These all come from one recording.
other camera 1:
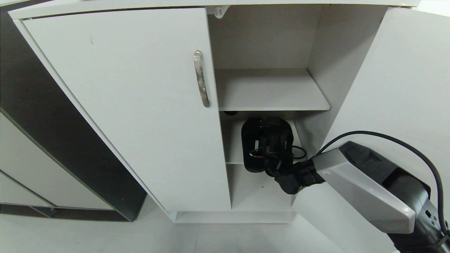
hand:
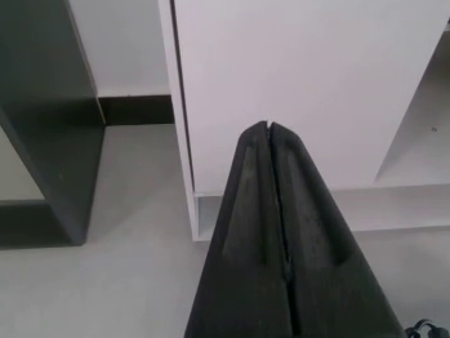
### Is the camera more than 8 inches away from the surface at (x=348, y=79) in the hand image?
yes

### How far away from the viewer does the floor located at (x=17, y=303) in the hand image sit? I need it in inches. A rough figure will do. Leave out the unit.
24

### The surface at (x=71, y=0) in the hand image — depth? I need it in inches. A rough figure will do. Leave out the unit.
24

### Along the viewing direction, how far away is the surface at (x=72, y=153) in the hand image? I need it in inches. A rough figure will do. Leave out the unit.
25

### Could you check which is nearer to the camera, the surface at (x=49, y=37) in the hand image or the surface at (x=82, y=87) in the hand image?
surface at (x=49, y=37) in the hand image

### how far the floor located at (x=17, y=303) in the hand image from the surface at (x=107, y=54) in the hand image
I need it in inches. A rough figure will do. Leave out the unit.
16

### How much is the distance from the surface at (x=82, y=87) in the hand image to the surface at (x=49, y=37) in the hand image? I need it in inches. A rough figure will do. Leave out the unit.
6

